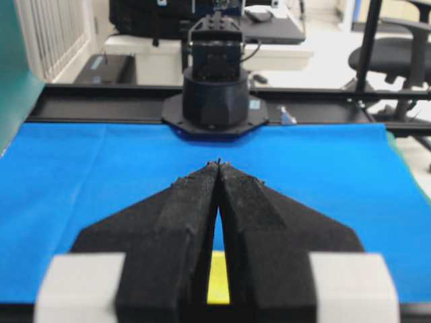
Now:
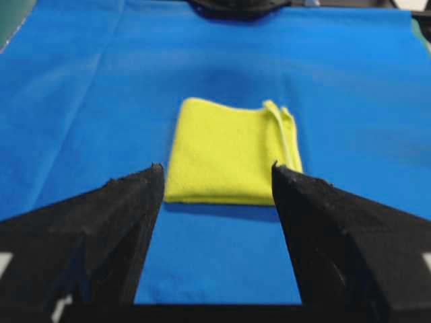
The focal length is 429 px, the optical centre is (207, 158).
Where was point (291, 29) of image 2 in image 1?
[270, 148]
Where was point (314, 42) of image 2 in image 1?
[293, 160]
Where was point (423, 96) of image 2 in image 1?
[406, 214]
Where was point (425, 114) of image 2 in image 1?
[409, 235]
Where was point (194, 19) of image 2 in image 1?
[175, 142]
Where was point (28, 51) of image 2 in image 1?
[9, 184]
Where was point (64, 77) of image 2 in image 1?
[44, 212]
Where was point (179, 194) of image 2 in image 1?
out of view
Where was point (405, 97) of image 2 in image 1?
[388, 217]
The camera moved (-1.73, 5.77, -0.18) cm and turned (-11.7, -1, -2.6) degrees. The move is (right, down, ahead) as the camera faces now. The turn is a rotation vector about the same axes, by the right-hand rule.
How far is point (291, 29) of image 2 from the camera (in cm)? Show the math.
Same point in image 1: (270, 148)
Lens distortion: small
Without the rotation = (270, 148) rotated by (11.7, 1, 2.6) degrees = (282, 62)
Parallax in y = 62 − 29 = 33 px
Pixels from centre = 62 − 158 = -96 px
Depth = (focal length × move down − pixels from centre × move ahead) ÷ parallax = (429 × 5.77 − (-96) × (-0.18)) ÷ 33 = (2475.33 − 17.28) ÷ 33 = 2458.05 ÷ 33 = 74.5 cm
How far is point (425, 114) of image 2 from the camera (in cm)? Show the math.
Same point in image 1: (409, 235)
Lens distortion: small
Without the rotation = (409, 235) rotated by (11.7, 1, 2.6) degrees = (413, 156)
Parallax in y = 156 − 114 = 42 px
Pixels from centre = 156 − 158 = -2 px
Depth = (focal length × move down − pixels from centre × move ahead) ÷ parallax = (429 × 5.77 − (-2) × (-0.18)) ÷ 42 = (2475.33 − 0.36) ÷ 42 = 2474.97 ÷ 42 = 58.9 cm
